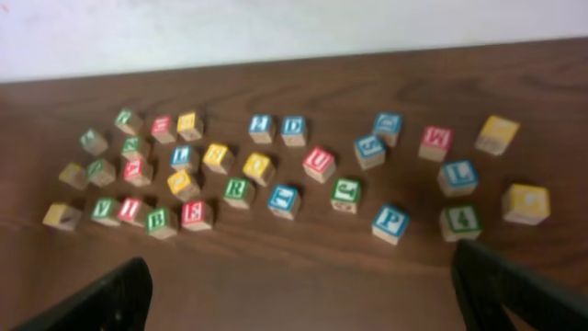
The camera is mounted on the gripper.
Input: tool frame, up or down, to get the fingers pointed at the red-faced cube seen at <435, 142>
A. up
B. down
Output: B.
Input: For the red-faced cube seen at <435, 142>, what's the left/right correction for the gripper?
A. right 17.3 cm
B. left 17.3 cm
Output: A.
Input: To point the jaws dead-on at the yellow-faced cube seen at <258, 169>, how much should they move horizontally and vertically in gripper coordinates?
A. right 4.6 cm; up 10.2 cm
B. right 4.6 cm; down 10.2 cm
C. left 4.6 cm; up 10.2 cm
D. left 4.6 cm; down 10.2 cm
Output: D.
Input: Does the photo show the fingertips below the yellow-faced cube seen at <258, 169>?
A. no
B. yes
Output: B.
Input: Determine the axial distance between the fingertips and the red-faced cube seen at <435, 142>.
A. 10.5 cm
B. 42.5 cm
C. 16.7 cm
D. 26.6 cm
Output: D.
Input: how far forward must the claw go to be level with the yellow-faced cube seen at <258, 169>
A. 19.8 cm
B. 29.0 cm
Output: B.
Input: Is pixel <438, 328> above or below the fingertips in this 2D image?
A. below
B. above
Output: A.
